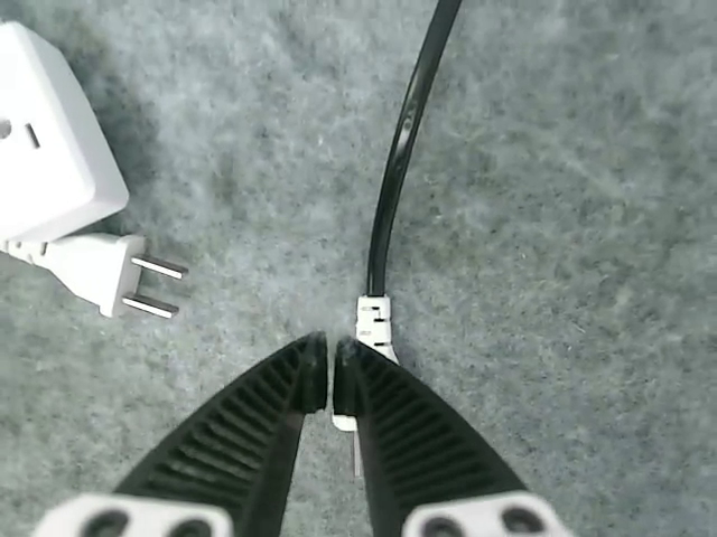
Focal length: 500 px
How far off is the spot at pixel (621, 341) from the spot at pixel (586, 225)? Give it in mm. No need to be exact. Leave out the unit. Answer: 38
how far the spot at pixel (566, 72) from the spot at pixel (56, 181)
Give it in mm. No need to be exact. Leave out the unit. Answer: 134
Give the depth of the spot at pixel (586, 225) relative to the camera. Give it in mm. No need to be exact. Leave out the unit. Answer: 147
